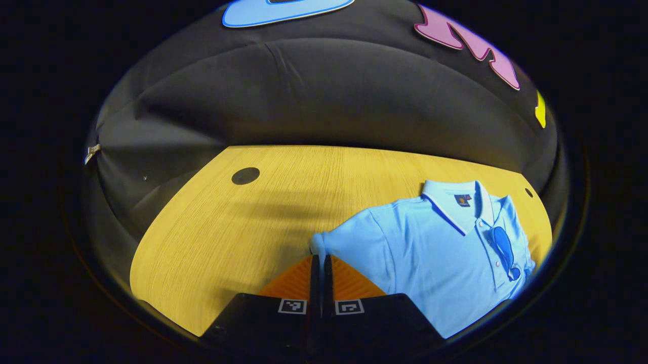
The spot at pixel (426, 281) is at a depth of 0.115 m.
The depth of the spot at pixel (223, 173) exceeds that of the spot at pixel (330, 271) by 0.153 m.
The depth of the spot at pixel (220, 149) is 0.346 m.
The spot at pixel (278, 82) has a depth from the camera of 0.208 m.
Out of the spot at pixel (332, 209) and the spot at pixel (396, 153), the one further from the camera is the spot at pixel (396, 153).
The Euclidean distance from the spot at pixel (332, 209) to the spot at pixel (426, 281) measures 0.157 m.
